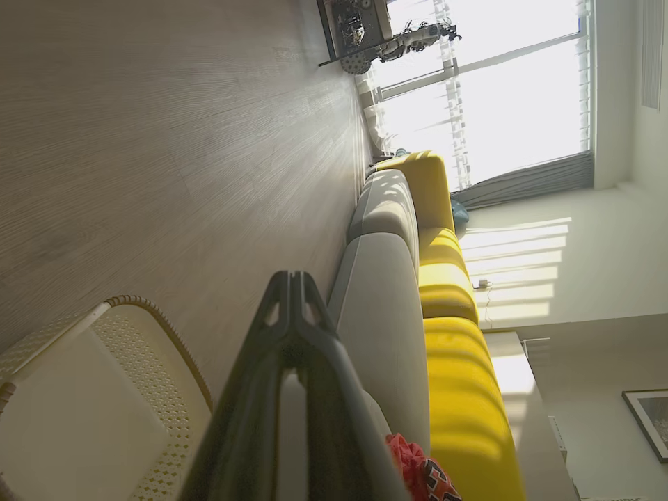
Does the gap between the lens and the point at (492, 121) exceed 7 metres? No.
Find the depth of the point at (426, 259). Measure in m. 2.604 metres.
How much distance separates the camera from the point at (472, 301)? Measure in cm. 219.8 centimetres.
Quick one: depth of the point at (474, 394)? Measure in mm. 1588 millimetres.
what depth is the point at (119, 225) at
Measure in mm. 553 millimetres.
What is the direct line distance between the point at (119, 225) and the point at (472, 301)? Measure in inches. 82.0 inches.
